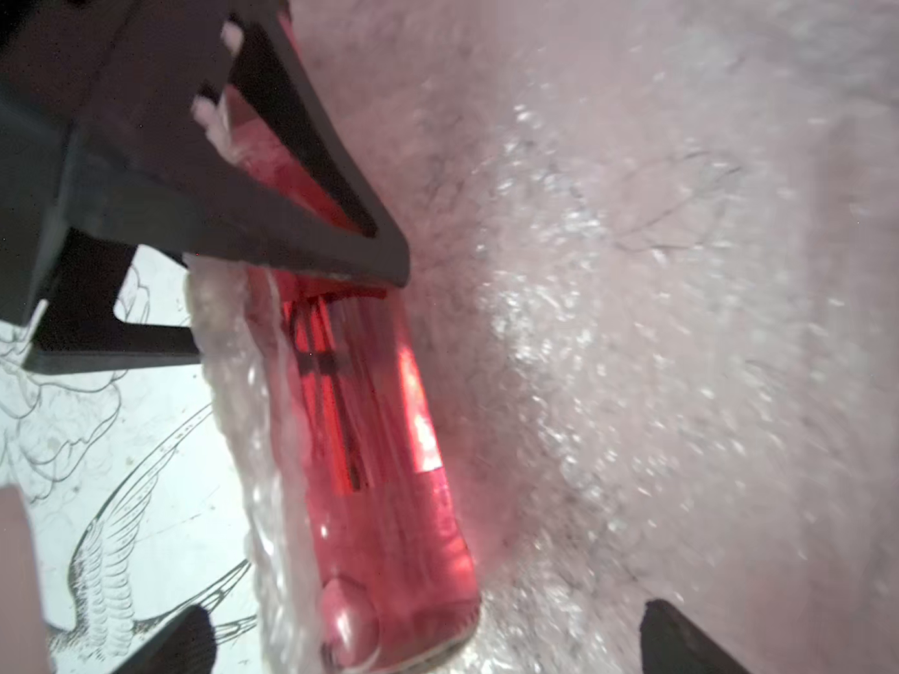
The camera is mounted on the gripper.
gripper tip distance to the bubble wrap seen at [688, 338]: 4 in.
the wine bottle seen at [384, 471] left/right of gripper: Left.
